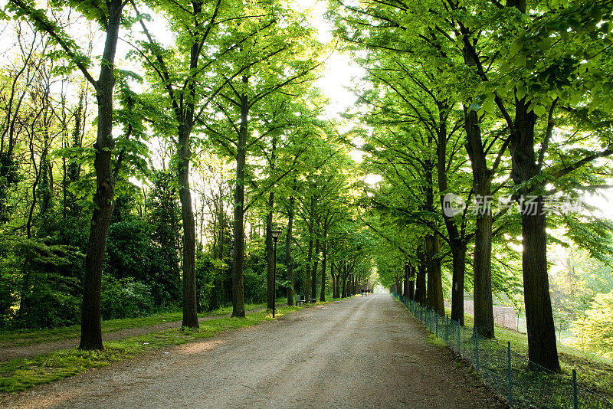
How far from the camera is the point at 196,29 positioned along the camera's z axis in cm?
1184

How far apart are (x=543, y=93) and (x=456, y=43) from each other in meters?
3.49

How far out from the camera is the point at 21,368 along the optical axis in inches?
273

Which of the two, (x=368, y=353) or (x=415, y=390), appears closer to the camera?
(x=415, y=390)

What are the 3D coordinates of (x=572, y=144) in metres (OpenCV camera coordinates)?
(8.59, -1.95, 11.50)

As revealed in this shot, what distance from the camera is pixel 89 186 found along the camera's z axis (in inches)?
352

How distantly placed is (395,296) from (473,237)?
44.8m

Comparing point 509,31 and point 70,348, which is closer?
point 509,31

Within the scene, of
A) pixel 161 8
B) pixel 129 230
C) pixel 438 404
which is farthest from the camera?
pixel 129 230

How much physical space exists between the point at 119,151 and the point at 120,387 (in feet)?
17.5

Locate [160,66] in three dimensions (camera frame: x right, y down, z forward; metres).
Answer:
(-5.16, -4.89, 12.58)

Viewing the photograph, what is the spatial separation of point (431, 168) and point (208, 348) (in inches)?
502

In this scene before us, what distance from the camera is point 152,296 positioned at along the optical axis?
843 inches

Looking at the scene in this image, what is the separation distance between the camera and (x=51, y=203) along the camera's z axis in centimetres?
1662

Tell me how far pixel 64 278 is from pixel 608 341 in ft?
106

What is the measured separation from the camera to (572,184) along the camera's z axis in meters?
6.78

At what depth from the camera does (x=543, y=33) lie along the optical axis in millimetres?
3680

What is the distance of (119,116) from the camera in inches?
352

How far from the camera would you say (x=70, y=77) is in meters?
17.1

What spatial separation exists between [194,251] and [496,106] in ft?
35.6

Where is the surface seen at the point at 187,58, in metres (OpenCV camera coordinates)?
(-4.92, -6.02, 14.67)

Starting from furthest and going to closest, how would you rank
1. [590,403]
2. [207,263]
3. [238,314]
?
[207,263] → [238,314] → [590,403]

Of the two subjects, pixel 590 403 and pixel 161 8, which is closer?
pixel 590 403
